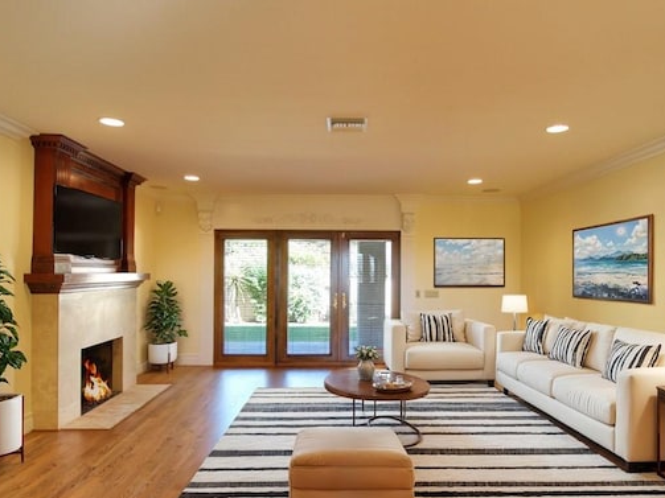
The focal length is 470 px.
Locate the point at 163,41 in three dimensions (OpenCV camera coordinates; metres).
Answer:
(-0.84, -1.03, 2.46)

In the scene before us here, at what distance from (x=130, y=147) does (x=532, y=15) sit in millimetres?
3661

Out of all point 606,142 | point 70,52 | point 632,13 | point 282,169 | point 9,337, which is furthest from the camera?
point 282,169

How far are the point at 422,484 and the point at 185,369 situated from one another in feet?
15.3

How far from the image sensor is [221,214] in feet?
23.5

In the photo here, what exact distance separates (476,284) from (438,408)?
2.99 meters

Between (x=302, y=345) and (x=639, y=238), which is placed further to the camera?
(x=302, y=345)

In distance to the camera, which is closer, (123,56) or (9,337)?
(123,56)

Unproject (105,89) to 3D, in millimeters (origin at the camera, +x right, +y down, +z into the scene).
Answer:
(-1440, -1009, 3113)

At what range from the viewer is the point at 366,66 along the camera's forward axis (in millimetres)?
2710

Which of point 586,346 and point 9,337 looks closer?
point 9,337

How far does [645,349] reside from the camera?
359 cm

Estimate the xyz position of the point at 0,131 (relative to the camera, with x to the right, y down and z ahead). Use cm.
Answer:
(-262, -92, 388)

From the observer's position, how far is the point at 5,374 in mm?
3942

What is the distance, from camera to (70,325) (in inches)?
175

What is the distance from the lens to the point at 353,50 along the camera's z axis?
2524mm

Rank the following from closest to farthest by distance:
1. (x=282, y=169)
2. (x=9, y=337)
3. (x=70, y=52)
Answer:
1. (x=70, y=52)
2. (x=9, y=337)
3. (x=282, y=169)

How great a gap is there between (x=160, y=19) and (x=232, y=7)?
361mm

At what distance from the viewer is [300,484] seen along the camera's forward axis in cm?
236

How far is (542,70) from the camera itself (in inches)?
107

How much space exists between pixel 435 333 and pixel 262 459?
132 inches

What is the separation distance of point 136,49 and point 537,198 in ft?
18.9

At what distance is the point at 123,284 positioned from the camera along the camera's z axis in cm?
550
